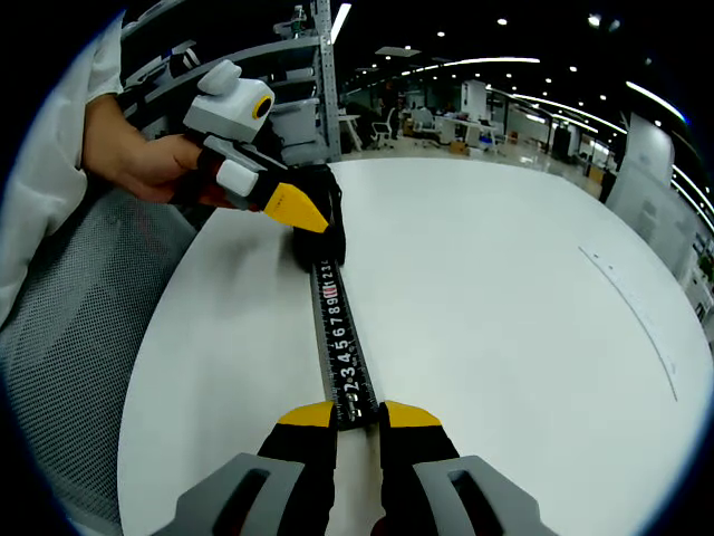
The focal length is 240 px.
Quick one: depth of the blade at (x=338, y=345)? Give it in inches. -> Approximately 5.8 inches.
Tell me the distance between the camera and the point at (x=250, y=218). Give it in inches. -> Approximately 13.5 inches.
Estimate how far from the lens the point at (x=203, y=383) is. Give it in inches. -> Approximately 5.2 inches.
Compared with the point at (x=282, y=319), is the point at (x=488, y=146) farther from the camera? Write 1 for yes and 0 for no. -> 1
